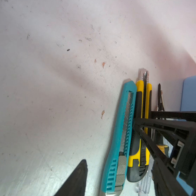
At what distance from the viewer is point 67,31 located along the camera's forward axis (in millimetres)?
149

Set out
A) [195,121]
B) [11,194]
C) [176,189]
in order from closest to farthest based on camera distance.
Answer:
1. [176,189]
2. [11,194]
3. [195,121]

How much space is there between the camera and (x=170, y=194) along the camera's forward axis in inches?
2.23

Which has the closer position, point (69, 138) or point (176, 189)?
point (176, 189)

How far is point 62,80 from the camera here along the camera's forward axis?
0.14 metres

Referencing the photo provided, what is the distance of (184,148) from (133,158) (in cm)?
7.5

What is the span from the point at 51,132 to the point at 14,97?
45 millimetres

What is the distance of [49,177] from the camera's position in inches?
5.22

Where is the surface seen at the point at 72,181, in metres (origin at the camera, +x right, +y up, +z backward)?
(-0.014, -0.046, -0.073)

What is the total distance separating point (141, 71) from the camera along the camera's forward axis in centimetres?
19.6

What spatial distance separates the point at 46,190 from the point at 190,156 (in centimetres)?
14.8

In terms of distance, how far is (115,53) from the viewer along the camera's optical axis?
17.7 centimetres

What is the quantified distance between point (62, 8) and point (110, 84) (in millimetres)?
102

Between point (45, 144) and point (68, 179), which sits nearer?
point (68, 179)

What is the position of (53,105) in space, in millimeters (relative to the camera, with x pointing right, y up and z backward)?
(-46, -7, -138)

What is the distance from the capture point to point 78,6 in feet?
0.51

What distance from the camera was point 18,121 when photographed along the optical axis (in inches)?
4.94
